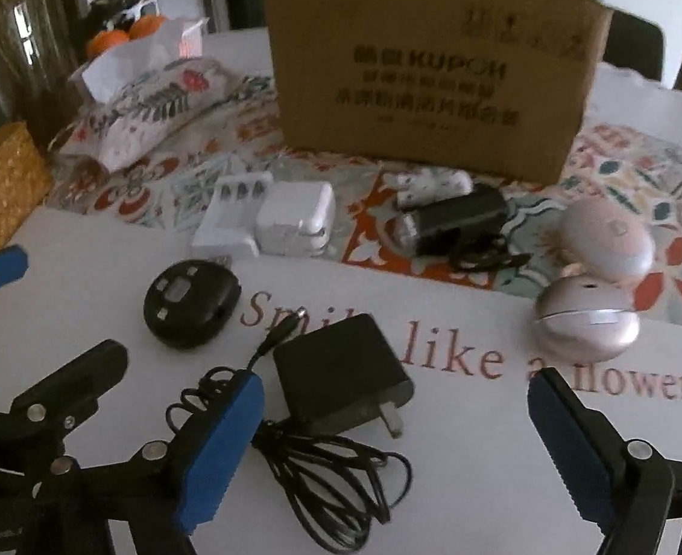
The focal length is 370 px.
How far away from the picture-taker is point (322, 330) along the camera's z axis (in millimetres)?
167

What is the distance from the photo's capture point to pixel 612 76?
43.0 centimetres

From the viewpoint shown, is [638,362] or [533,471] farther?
[638,362]

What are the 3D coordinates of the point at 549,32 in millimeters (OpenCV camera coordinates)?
(119, -149, 161)

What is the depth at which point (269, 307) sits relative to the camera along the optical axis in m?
0.21

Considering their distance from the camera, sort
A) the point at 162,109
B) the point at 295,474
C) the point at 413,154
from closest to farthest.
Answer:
the point at 295,474 < the point at 413,154 < the point at 162,109

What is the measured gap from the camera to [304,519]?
0.398 feet

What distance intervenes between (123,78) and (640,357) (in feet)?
1.70

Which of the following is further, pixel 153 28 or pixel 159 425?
pixel 153 28

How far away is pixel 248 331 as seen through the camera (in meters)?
0.20

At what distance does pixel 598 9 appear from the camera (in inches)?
5.37

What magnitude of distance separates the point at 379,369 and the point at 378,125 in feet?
0.60

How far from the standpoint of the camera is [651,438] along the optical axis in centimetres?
13.1

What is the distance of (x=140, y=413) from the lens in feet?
0.58

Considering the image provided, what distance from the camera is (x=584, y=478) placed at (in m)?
0.06

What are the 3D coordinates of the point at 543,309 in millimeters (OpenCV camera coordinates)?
(101, 17, 167)

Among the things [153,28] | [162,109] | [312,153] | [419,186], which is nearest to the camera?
[419,186]

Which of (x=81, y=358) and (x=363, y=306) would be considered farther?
(x=363, y=306)

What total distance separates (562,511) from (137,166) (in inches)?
17.27

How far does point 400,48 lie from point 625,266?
19.5 cm

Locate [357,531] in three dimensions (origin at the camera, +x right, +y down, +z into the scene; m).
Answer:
(0.003, 0.100, 0.122)

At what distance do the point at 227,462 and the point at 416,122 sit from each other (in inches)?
9.49

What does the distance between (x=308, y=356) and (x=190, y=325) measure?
0.226ft
